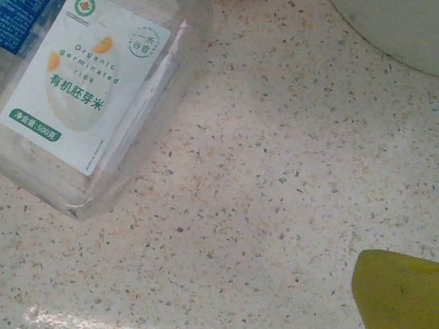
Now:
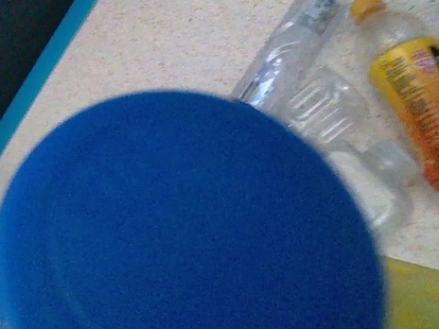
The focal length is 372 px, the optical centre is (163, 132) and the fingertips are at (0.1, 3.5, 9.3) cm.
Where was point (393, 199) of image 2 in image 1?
[186, 12]
